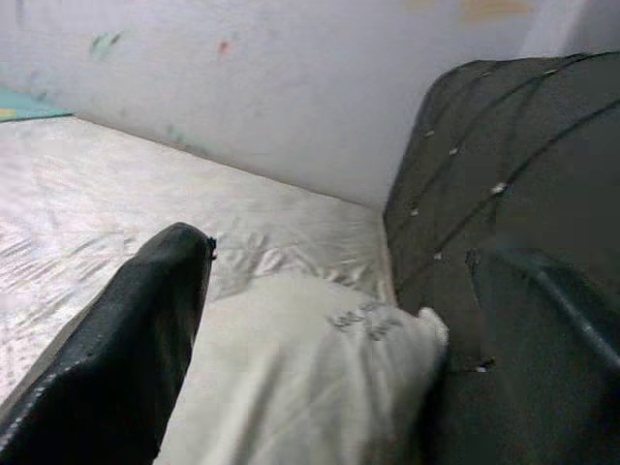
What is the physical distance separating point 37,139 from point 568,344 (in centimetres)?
140.2

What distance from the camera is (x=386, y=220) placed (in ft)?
4.09

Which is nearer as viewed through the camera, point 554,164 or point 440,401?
point 554,164

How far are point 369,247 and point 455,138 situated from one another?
1.301 feet

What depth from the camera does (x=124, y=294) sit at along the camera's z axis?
0.214 ft

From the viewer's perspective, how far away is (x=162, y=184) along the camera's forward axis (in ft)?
3.61

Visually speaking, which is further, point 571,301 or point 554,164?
point 554,164

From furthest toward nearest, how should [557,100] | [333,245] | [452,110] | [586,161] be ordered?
[333,245], [452,110], [557,100], [586,161]

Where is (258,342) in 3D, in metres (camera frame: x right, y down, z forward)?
(-0.055, 0.119, 0.414)

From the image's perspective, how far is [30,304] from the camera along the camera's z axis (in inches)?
23.19

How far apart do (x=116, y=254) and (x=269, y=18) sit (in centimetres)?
89.5

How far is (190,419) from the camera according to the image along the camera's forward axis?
1.049 feet

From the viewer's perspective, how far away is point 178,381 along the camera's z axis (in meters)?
0.08

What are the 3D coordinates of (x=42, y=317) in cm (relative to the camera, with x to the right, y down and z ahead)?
(-39.1, 12.8, 57.4)

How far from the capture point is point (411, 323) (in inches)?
21.65

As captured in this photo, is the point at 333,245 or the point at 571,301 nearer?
the point at 571,301

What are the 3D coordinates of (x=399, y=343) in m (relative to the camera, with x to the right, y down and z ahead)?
(0.112, 0.144, 0.498)

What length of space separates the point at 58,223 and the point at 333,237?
0.65m

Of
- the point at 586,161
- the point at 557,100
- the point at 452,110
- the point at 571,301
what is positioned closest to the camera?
the point at 571,301

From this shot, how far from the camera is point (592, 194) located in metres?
0.36

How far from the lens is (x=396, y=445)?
1.363 feet

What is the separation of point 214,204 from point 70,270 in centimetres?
44.8

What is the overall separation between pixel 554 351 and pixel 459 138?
77.0 centimetres
